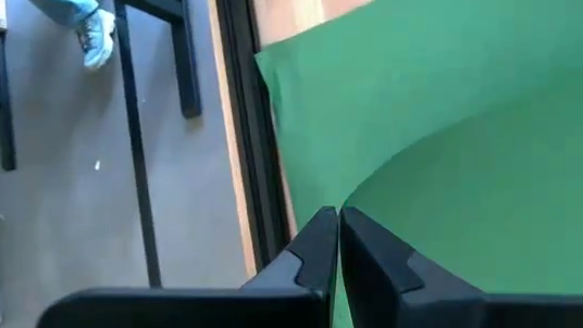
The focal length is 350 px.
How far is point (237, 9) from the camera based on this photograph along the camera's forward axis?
0.256 meters

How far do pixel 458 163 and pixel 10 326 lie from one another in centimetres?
249.8

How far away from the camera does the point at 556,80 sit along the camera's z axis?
0.171 m

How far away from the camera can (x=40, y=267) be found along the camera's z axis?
177.9cm

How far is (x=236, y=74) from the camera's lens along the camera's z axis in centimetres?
25.3

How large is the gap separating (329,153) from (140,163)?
133.5cm

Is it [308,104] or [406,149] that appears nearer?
[406,149]

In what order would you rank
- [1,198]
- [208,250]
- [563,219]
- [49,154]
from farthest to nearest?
[1,198], [49,154], [208,250], [563,219]

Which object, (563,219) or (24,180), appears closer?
(563,219)

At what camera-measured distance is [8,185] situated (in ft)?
6.299

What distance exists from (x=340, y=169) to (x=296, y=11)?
117 mm

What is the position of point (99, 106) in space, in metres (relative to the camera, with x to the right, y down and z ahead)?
(-0.823, -0.246, 1.542)

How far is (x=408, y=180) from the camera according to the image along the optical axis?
0.682 ft

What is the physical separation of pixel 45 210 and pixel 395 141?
6.588ft

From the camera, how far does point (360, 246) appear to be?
0.258 ft

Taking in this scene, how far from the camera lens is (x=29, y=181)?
181.9cm

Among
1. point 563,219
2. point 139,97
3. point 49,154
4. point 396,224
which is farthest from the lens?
point 49,154

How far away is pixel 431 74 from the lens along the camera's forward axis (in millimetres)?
202

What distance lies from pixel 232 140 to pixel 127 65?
1393mm

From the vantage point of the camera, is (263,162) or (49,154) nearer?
(263,162)

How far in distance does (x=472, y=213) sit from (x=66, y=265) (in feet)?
6.304

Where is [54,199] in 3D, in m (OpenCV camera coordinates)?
(-1.123, 0.168, 1.715)

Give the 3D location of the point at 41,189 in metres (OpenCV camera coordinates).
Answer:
(-1.218, 0.125, 1.765)
